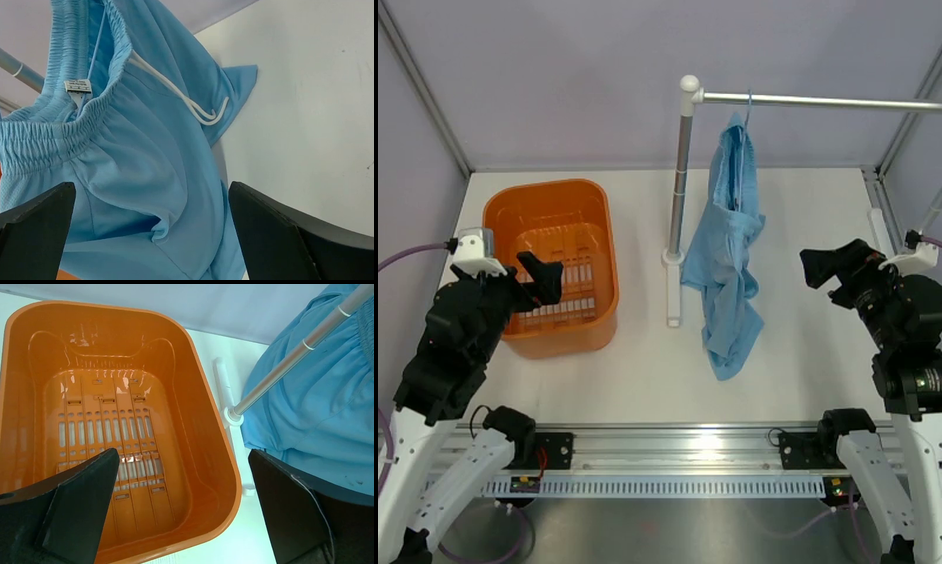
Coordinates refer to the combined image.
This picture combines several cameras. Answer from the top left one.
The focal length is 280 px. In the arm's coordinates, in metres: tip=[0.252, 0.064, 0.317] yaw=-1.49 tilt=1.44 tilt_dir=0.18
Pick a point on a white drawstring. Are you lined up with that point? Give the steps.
White drawstring: pixel (186, 100)
Where the gripper would land if lowered straight down: (293, 262)
Error right in the image ≈ -0.070 m
Error up in the image ≈ 0.226 m
Image right, in the arm's axes = (cos(yaw), sin(yaw)) = (cos(-1.49), sin(-1.49)) = (0.081, -0.997)
Image up, in the arm's axes = (-sin(yaw), cos(yaw)) = (0.997, 0.081)
Move = error right × image right + error up × image up = -0.070 × (0.081, -0.997) + 0.226 × (0.997, 0.081) = (0.220, 0.088) m
Target = tip + move = (0.252, 0.064) + (0.220, 0.088) = (0.472, 0.152) m
Distance to move = √(0.220² + 0.088²) = 0.237 m
Lined up (within 0.02 m)? 0.237 ≥ 0.02, so no
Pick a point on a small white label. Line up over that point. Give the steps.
Small white label: pixel (76, 85)
Where the gripper would land if lowered straight down: (293, 262)
Error right in the image ≈ -0.109 m
Error up in the image ≈ 0.150 m
Image right, in the arm's axes = (cos(yaw), sin(yaw)) = (cos(-1.49), sin(-1.49)) = (0.081, -0.997)
Image up, in the arm's axes = (-sin(yaw), cos(yaw)) = (0.997, 0.081)
Move = error right × image right + error up × image up = -0.109 × (0.081, -0.997) + 0.150 × (0.997, 0.081) = (0.141, 0.121) m
Target = tip + move = (0.252, 0.064) + (0.141, 0.121) = (0.393, 0.185) m
Distance to move = √(0.141² + 0.121²) = 0.186 m
Lined up before the move (within 0.02 m)? 0.186 ≥ 0.02, so no
